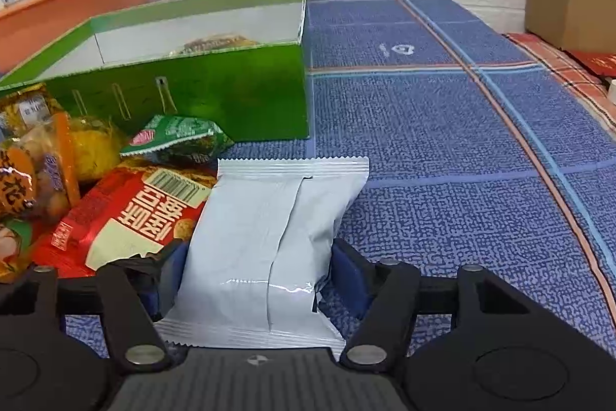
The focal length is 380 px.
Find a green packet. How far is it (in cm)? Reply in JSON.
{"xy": [179, 137], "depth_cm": 20.2}
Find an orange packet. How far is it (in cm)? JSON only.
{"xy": [14, 180], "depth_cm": 17.3}
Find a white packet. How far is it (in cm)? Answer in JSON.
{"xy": [273, 224], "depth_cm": 13.1}
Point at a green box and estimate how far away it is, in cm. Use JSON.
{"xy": [176, 92], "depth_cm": 24.5}
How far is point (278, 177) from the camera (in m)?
0.144
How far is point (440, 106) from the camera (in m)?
0.268
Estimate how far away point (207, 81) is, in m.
0.237
